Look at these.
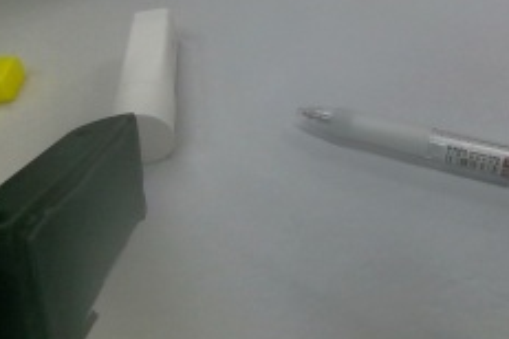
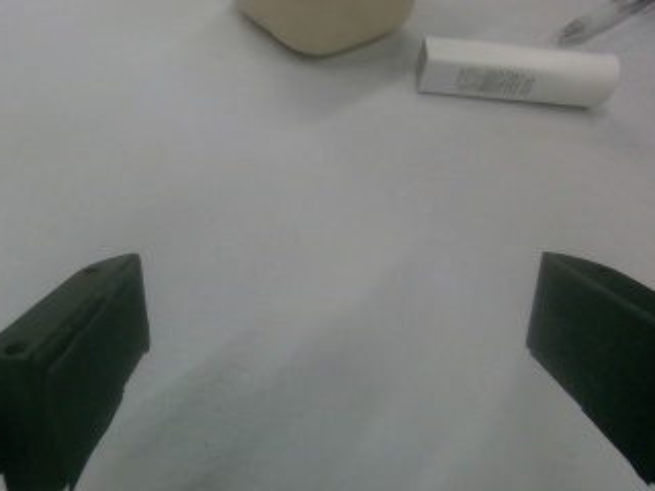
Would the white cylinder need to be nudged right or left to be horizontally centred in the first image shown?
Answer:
Right.
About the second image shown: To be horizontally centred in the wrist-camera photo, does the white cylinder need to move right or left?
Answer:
Left.
